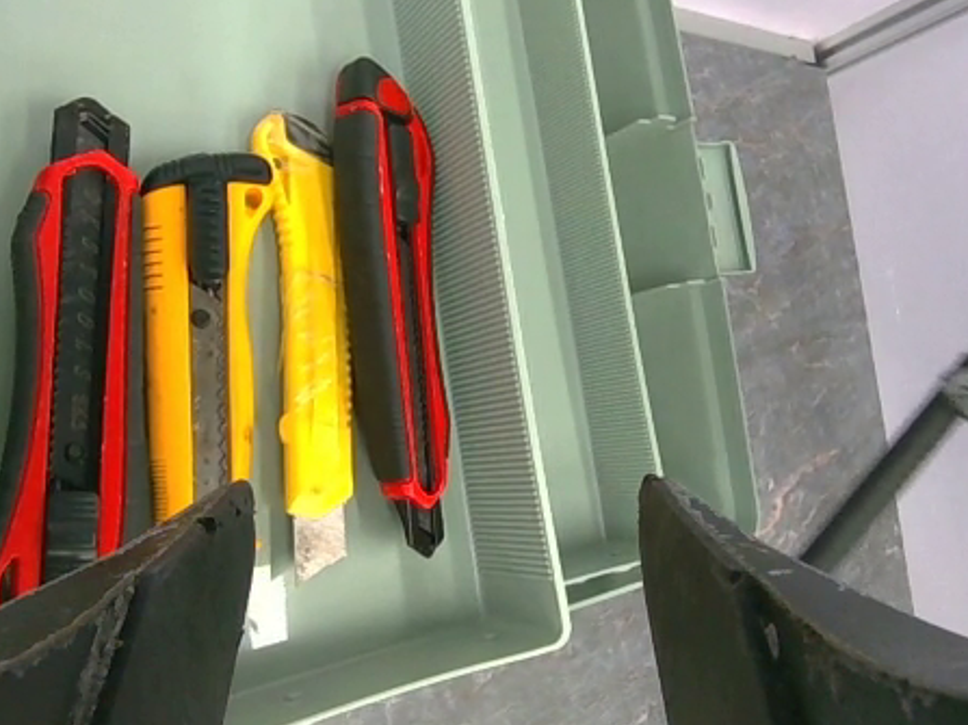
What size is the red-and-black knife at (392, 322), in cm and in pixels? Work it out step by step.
Real span ≈ 15.5 cm
Endpoints: (376, 63), (407, 542)
Apparent span = √((407 - 376)² + (542 - 63)²) = 480 px
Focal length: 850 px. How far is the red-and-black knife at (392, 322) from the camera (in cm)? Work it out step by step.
Depth = focal length · real span / apparent span = 850 · 15.5 / 480 = 27.4 cm
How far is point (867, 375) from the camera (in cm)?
79.8
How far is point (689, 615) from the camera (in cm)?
11.7
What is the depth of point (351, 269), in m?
0.27
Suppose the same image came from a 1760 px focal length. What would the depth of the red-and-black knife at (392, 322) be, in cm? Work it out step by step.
Depth = focal length · real span / apparent span = 1760 · 15.5 / 480 = 56.8 cm
